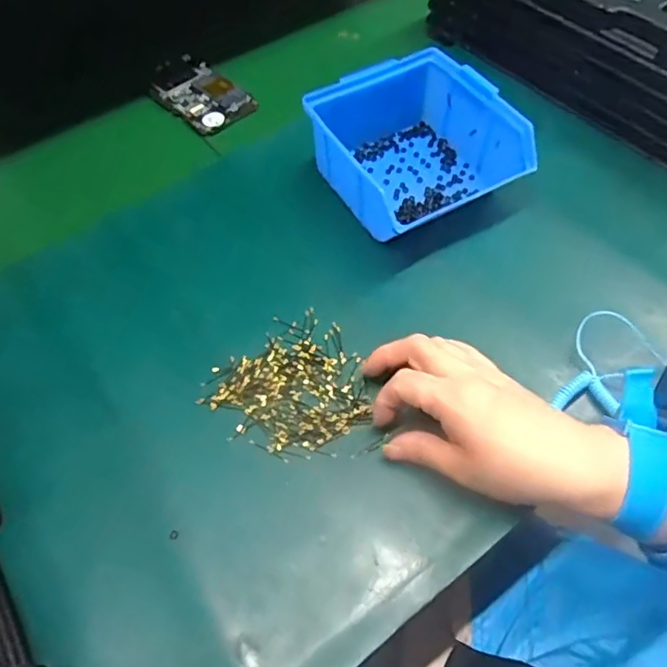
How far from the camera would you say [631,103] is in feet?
1.46

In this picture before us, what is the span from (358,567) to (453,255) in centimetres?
23.3

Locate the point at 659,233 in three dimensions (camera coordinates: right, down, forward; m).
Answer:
(0.246, -0.076, 0.423)

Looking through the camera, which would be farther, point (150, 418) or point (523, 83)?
point (523, 83)

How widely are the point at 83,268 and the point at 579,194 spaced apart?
0.39 metres

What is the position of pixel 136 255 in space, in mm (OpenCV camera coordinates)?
(-152, -60, 431)

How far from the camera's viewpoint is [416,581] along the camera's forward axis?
292 mm

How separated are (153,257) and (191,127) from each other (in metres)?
0.15

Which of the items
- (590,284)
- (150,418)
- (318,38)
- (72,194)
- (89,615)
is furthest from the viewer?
(318,38)

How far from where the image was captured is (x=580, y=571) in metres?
0.44

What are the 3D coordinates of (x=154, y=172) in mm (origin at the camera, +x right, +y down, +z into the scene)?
(-151, -136, 473)

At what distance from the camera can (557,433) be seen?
0.28m

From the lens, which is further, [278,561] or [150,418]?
[150,418]

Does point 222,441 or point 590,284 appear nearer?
point 222,441

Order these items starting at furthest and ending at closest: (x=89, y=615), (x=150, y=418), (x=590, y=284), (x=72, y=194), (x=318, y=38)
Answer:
(x=318, y=38)
(x=72, y=194)
(x=590, y=284)
(x=150, y=418)
(x=89, y=615)

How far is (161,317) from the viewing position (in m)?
0.40

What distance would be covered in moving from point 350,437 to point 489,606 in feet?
0.68

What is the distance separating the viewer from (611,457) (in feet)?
0.91

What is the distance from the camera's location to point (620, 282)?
1.328 feet

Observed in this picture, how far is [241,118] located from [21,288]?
23.9cm

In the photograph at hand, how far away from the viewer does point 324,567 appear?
0.985ft

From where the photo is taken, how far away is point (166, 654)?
0.938ft

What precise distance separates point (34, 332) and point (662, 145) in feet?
1.62
